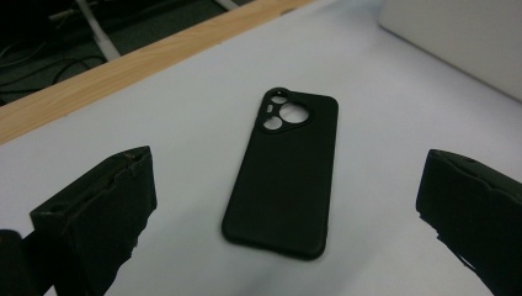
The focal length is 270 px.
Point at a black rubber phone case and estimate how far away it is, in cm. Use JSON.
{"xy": [276, 215], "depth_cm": 20.2}
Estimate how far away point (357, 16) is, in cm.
38.2
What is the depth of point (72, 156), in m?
0.252
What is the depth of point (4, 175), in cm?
24.2
